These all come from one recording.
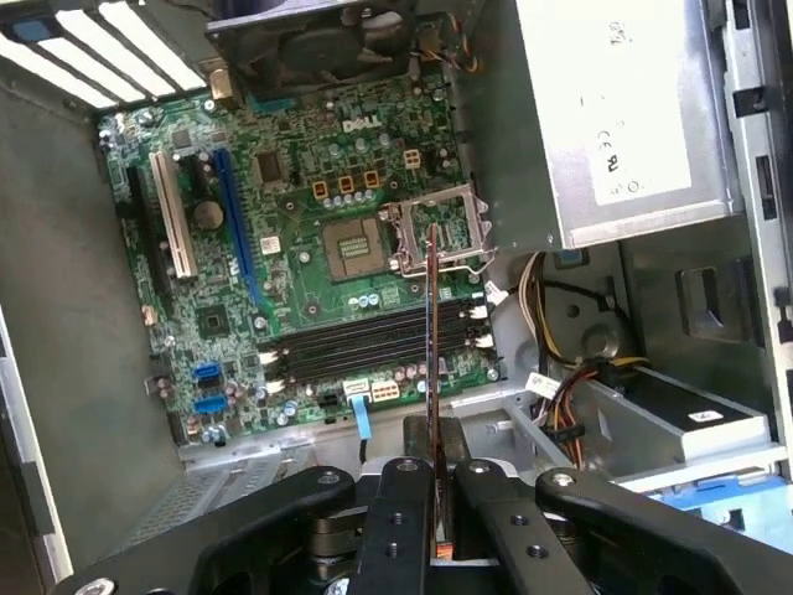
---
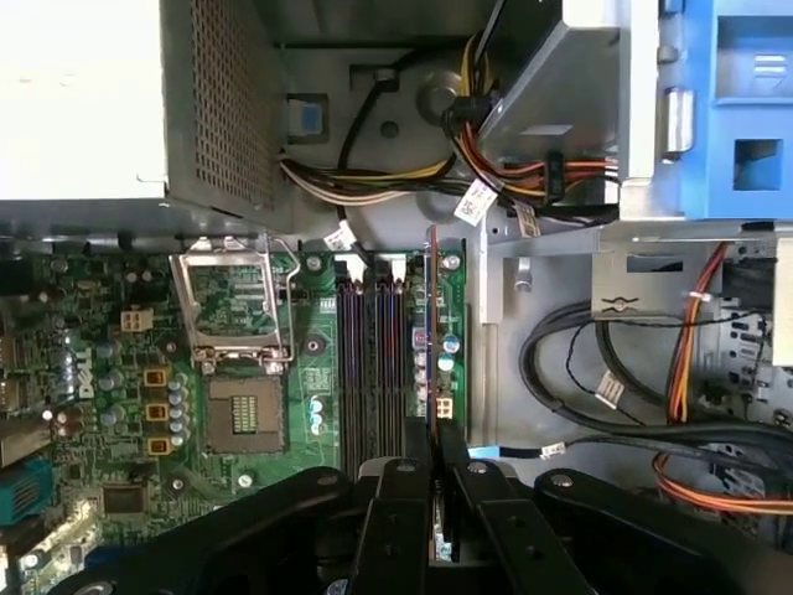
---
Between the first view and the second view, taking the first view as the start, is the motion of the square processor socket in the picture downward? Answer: Yes
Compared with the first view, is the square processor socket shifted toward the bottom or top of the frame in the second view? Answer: Bottom
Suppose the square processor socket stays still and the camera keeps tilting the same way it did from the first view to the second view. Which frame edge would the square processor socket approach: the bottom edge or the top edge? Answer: The bottom edge
